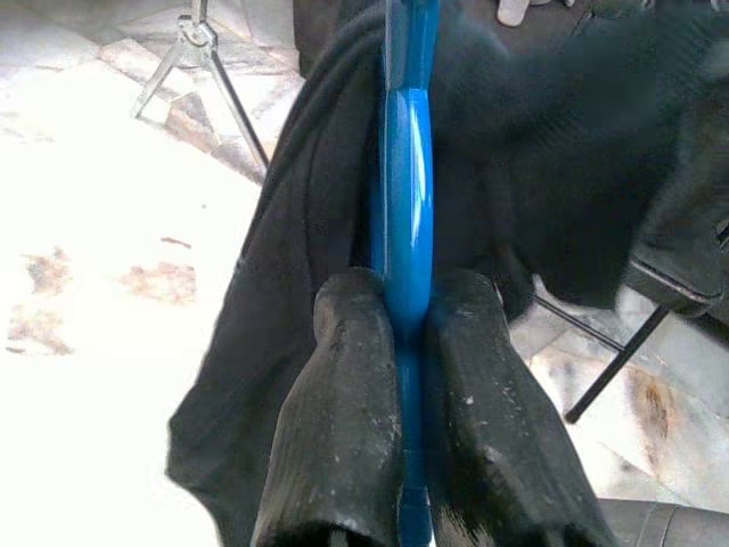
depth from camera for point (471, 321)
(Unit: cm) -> 7.4 cm
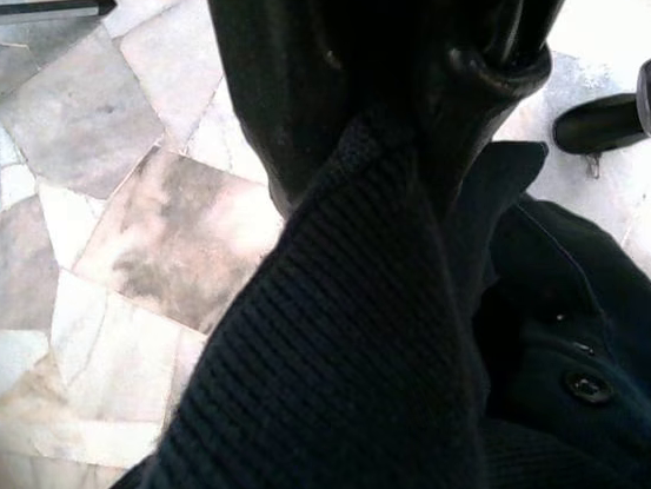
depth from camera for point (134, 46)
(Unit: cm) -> 82.1 cm
